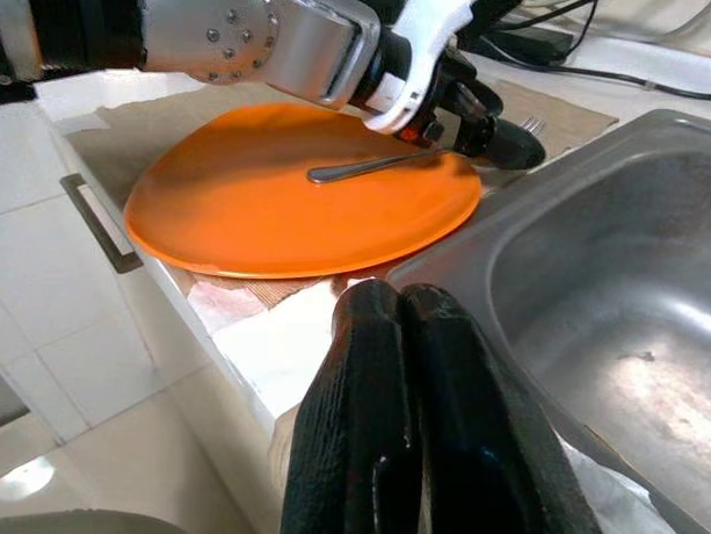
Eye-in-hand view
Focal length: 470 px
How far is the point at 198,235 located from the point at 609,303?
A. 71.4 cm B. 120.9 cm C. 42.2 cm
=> C
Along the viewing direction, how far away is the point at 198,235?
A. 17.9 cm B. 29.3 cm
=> B
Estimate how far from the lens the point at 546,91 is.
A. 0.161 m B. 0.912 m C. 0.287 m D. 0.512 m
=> D
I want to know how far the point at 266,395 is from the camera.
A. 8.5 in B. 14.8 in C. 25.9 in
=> A
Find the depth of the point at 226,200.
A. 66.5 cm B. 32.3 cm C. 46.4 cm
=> B
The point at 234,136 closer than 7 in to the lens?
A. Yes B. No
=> B
